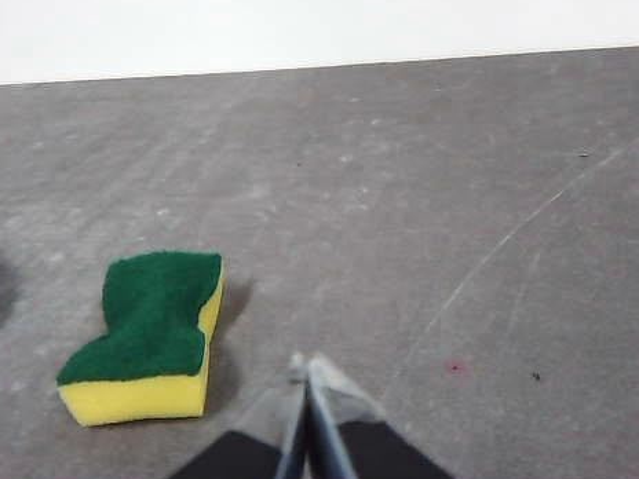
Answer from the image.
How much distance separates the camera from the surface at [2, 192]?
Approx. 0.549 m
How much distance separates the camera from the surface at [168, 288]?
Approx. 0.329 m
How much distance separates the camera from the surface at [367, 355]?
Approx. 0.319 m
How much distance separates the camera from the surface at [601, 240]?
Approx. 0.387 m
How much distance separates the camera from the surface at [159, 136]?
Approx. 0.630 m
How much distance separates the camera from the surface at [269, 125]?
Approx. 0.624 m
